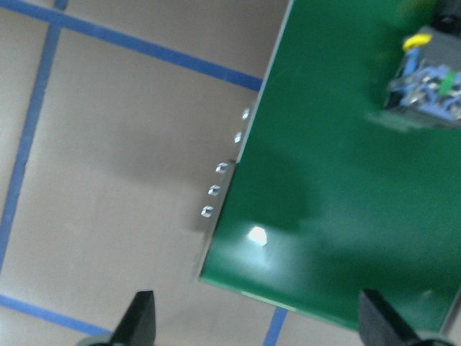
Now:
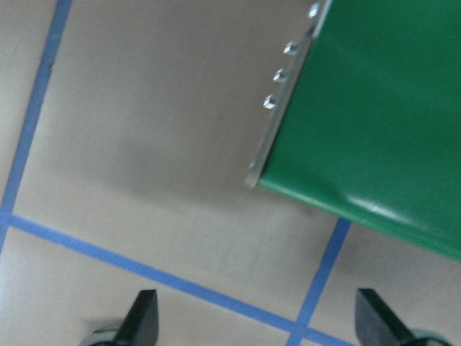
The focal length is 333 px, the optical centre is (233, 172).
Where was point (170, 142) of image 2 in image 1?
[133, 224]
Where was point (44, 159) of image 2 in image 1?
[22, 242]
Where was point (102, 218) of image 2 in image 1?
[76, 291]
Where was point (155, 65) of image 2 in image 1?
[117, 159]
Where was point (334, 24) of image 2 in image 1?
[252, 153]
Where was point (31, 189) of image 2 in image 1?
[11, 268]
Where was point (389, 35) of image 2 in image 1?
[297, 161]
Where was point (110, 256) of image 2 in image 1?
[85, 324]
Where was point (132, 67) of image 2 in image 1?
[97, 161]
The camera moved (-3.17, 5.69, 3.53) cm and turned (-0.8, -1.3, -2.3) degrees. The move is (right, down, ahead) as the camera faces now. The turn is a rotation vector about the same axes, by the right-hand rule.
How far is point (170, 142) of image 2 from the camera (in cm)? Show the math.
Match in image 1: (133, 224)
Lens distortion: small
Without the rotation = (133, 224) rotated by (0.8, 1.3, 2.3) degrees = (139, 215)
Disparity in y = 215 - 142 = 73 px
Pixels from centre = 215 - 172 = 43 px
Depth = (focal length * move down - pixels from centre * move ahead) / disparity = (333 * 5.69 - 43 * 3.53) / 73 = (1894.77 - 151.79) / 73 = 1742.98 / 73 = 23.9 cm
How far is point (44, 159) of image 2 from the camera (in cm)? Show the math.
Match in image 1: (22, 242)
Lens distortion: small
Without the rotation = (22, 242) rotated by (0.8, 1.3, 2.3) degrees = (30, 228)
Disparity in y = 228 - 159 = 69 px
Pixels from centre = 228 - 172 = 56 px
Depth = (focal length * move down - pixels from centre * move ahead) / disparity = (333 * 5.69 - 56 * 3.53) / 69 = (1894.77 - 197.68) / 69 = 1697.09 / 69 = 24.6 cm
